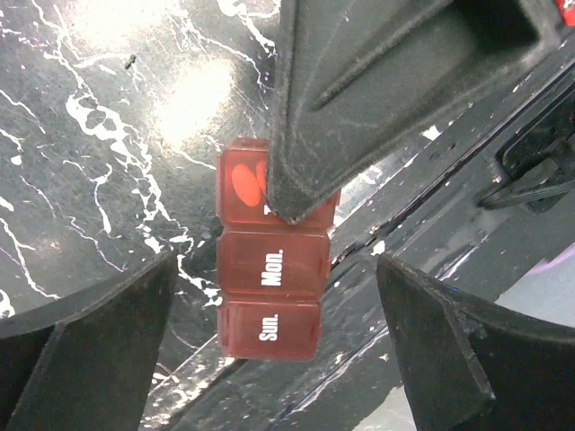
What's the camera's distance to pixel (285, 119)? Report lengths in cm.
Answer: about 9.7 cm
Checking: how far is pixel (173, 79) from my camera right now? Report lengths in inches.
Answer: about 9.9 in
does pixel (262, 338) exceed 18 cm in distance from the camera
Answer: no
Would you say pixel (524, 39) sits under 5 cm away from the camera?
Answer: no
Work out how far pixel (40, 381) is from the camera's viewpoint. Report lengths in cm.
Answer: about 6.7 cm
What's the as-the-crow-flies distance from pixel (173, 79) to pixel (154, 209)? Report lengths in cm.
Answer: about 9.6 cm
